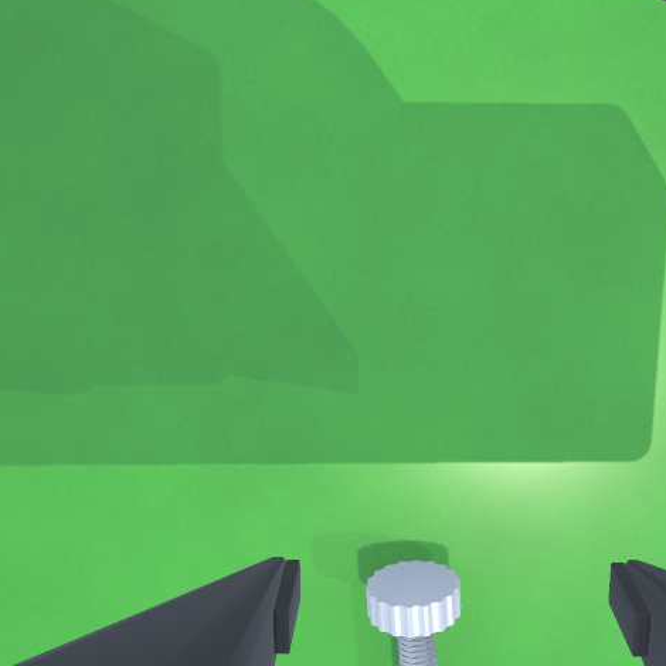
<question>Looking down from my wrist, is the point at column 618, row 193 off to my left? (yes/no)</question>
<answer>no</answer>
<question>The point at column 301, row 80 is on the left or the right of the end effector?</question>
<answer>left</answer>
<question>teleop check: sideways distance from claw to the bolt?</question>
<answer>6 mm to the left</answer>
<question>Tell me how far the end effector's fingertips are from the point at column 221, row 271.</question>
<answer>77 mm</answer>
